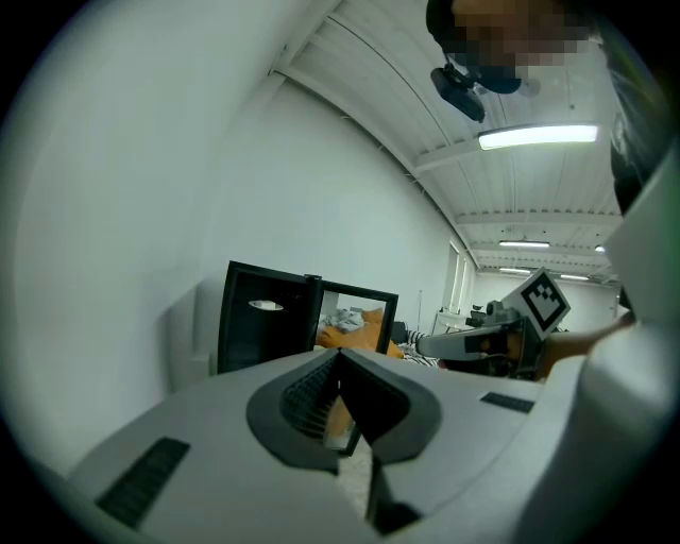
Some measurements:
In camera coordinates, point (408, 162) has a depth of 1.73 m.
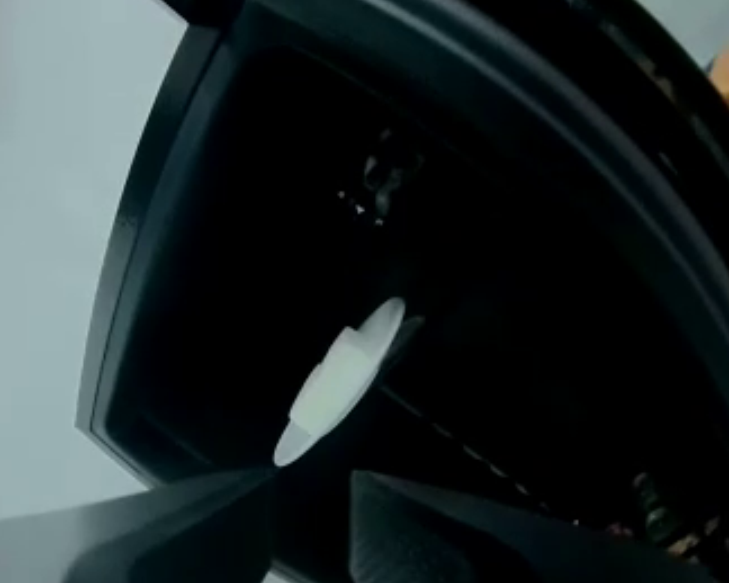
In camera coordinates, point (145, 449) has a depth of 0.24 m.
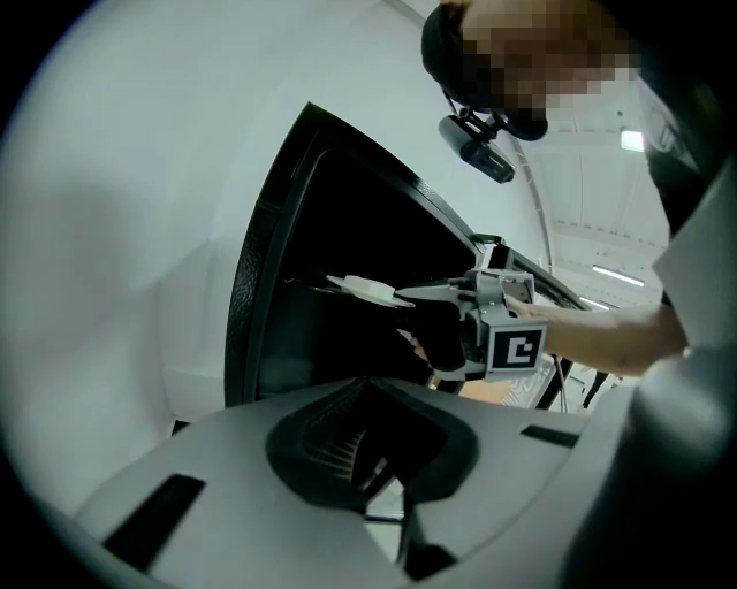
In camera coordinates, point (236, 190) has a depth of 0.42 m.
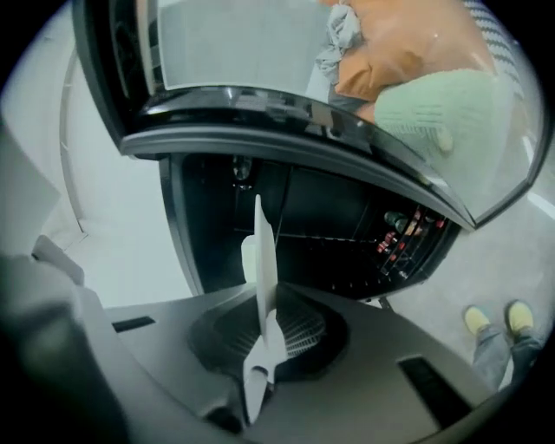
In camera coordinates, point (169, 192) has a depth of 0.15 m.
